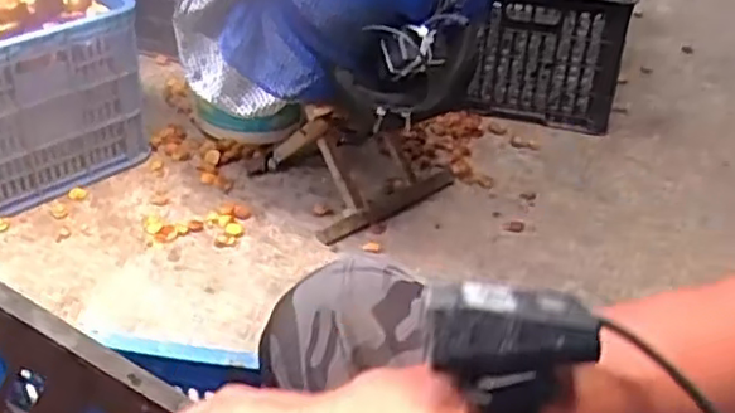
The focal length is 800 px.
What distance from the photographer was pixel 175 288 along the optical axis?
122.1 centimetres

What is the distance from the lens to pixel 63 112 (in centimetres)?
133.4

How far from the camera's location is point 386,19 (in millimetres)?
1109

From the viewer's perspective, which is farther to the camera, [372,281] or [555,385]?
[372,281]

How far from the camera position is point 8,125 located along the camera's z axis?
1.26 m

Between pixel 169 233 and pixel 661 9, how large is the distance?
1563 millimetres

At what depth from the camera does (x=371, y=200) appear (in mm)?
1421

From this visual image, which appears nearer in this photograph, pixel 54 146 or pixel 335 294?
pixel 335 294

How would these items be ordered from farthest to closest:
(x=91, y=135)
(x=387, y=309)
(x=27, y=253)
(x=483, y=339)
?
(x=91, y=135) → (x=27, y=253) → (x=387, y=309) → (x=483, y=339)

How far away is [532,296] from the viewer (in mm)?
345

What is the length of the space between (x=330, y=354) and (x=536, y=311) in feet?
0.61

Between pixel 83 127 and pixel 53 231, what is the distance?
197 millimetres

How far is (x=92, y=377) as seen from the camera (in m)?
0.47

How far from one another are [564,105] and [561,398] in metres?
1.50

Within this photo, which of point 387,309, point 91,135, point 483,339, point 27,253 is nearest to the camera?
point 483,339

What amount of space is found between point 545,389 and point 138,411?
10.20 inches

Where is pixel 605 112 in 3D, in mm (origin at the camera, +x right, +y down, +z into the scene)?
(484, -193, 1661)

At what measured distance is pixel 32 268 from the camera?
4.038 ft

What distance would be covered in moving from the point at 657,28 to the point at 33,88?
1.63 m

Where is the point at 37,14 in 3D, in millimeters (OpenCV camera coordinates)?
(-551, -320, 1276)

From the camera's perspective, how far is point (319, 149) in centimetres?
138.2

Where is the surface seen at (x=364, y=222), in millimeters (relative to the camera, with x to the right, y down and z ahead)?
(-5, 26, 1372)

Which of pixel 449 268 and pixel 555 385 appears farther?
pixel 449 268
